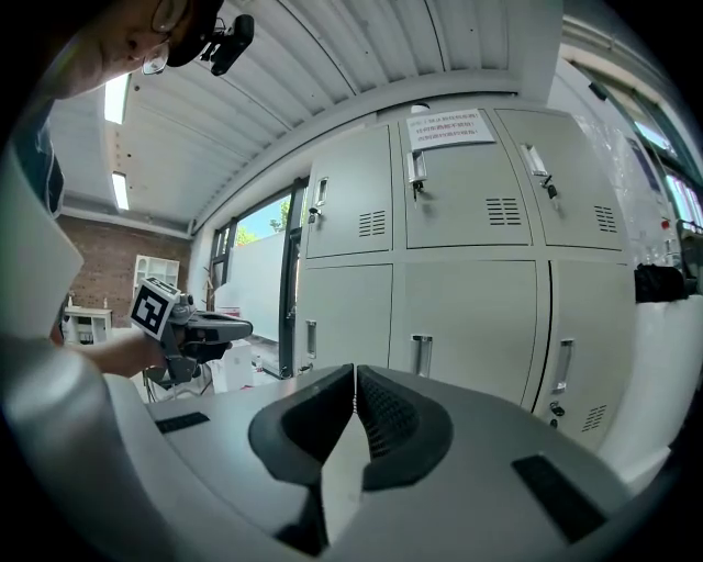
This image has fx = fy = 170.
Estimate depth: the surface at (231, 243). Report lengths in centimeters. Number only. 248.6
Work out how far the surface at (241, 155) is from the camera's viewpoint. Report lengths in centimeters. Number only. 154.5
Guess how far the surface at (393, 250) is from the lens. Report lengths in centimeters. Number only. 36.6
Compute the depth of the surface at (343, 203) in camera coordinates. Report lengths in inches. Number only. 17.7
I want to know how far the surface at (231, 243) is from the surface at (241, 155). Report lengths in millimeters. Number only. 1499
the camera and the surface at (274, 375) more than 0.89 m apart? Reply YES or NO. YES.
